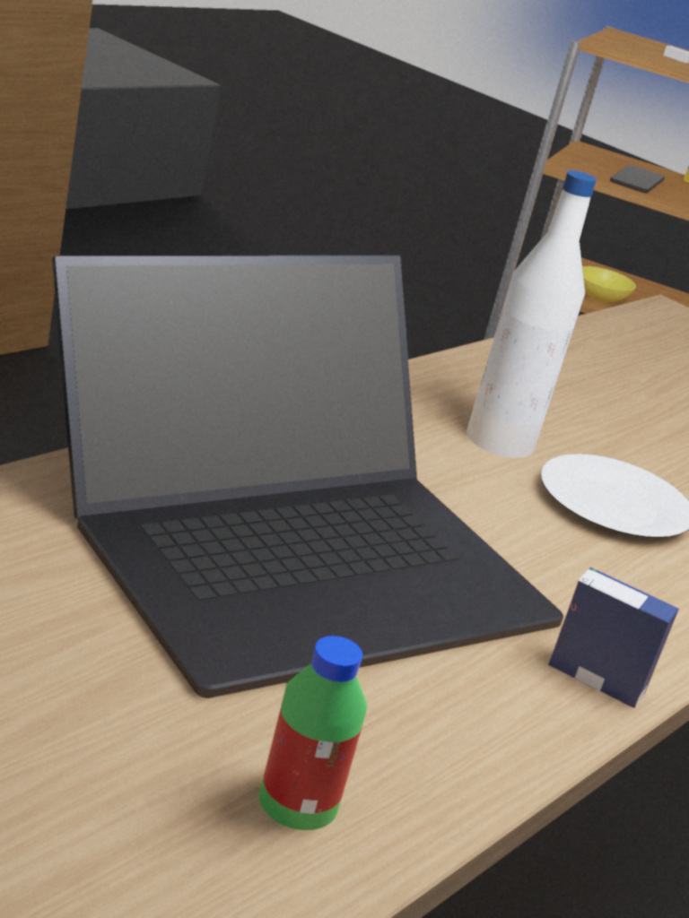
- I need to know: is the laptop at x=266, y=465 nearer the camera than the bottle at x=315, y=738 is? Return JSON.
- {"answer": false}
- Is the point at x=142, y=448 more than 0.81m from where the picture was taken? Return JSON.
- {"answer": true}
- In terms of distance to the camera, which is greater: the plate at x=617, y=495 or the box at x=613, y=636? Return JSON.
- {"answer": "plate"}
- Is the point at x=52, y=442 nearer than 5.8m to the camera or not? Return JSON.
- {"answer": true}
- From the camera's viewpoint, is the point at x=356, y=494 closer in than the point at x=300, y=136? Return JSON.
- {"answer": true}
